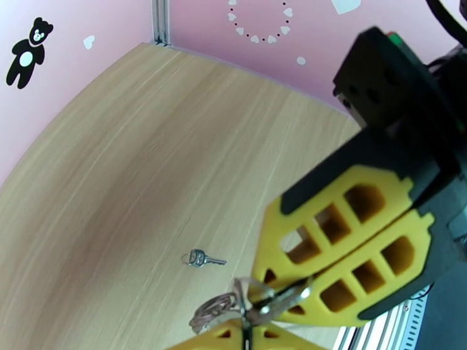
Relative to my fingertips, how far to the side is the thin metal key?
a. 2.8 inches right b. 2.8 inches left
b.
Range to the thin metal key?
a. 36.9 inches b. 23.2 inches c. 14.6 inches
c.
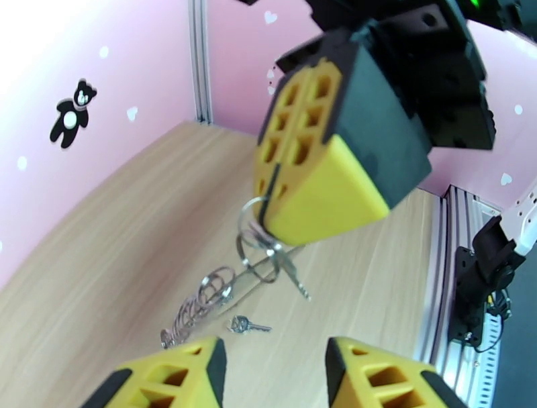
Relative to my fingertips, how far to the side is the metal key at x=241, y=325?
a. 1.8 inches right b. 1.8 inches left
b.
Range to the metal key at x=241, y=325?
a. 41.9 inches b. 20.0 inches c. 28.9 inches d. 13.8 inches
d.
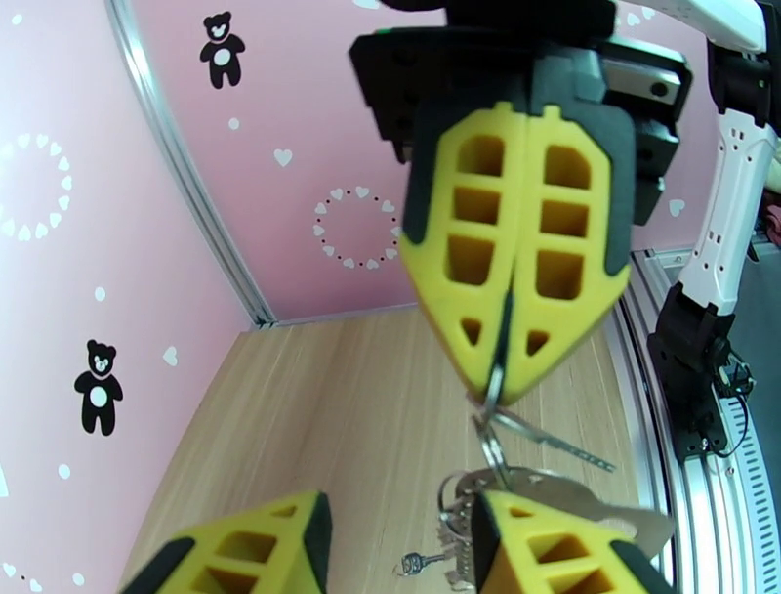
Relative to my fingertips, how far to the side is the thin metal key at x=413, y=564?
0.5 inches right.
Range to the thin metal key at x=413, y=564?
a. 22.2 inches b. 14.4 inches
b.
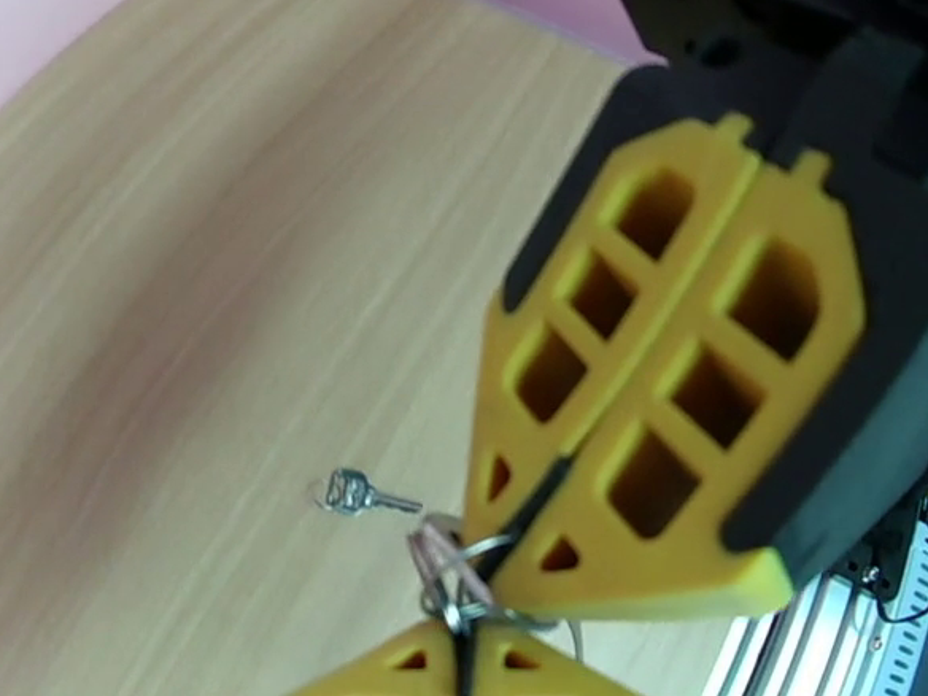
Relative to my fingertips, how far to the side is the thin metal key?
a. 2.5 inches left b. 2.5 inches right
a.
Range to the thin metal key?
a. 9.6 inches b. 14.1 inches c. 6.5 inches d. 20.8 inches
b.
